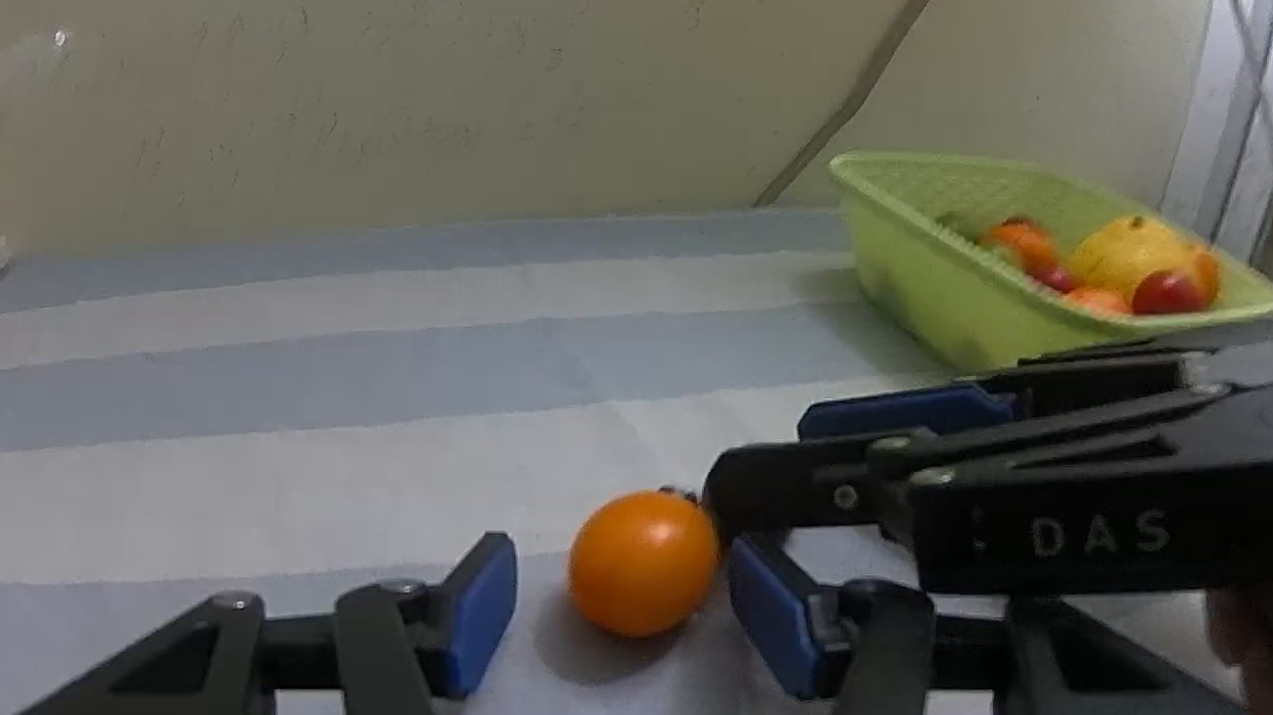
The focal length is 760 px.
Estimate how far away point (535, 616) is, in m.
0.163
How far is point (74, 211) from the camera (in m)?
0.305
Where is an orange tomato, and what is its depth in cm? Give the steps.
Pixel: (647, 554)
Endpoints: (643, 492), (643, 636)
Size in pixels = 636 - 492 = 144 px
Actual size ≈ 3.0 cm
Depth = focal length * actual size / size in pixels = 760 * 3.0 / 144 = 15.8 cm
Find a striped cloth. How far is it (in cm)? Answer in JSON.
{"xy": [131, 438], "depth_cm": 19.9}
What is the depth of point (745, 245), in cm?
36.7
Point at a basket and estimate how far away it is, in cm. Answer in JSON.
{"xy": [982, 314], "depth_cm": 23.7}
